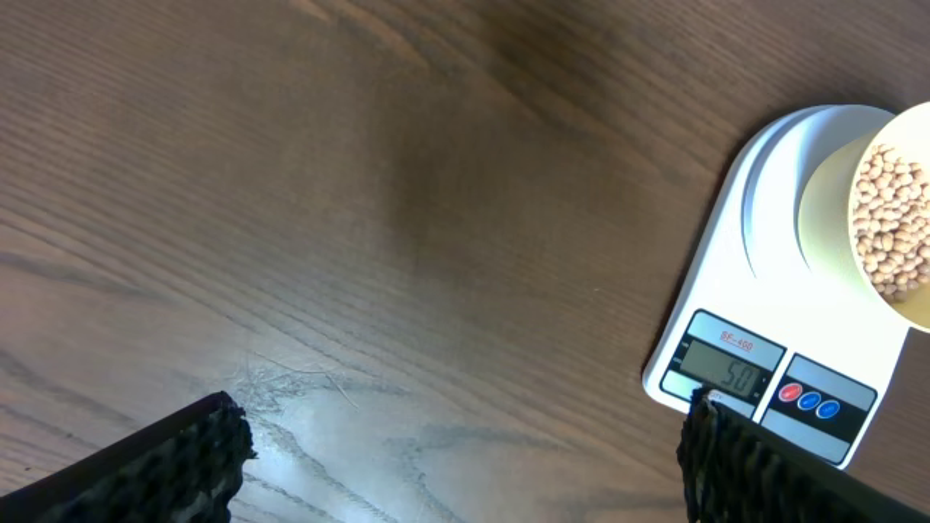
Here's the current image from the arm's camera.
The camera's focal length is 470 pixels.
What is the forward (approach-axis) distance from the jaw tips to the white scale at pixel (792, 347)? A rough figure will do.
17 cm
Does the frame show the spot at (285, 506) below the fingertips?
yes
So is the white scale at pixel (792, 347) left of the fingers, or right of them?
right
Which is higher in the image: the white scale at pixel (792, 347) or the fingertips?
the white scale at pixel (792, 347)
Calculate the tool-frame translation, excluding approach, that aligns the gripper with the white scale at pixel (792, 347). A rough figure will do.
right: 20 cm / down: 10 cm
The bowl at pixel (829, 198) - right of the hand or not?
yes
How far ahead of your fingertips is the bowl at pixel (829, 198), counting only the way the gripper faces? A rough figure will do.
16 cm
